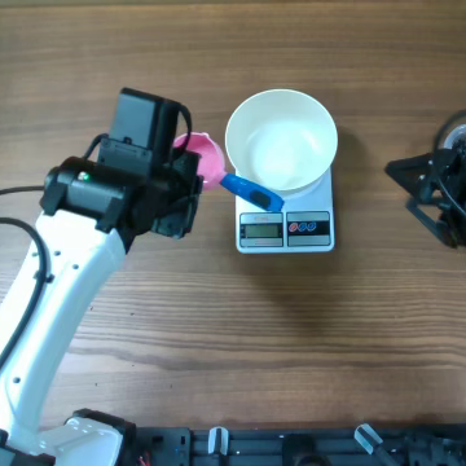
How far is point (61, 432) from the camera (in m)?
0.59
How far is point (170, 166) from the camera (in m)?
0.66
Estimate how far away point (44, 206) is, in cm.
48.4
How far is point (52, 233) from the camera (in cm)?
46.8
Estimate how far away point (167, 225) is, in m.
0.67
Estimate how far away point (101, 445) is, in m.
0.64
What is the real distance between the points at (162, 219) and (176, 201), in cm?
4.8
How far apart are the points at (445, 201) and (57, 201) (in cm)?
40.6
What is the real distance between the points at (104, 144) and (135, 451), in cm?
38.6
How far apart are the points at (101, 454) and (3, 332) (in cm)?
27.1
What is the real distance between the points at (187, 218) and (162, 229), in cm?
3.1
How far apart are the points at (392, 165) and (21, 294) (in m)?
0.45
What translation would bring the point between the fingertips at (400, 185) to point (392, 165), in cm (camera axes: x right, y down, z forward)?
-1.8, -2.2, -3.8
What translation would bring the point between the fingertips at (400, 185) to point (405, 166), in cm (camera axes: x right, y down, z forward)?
-0.5, -1.9, -5.0
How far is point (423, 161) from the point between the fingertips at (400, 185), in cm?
7.2
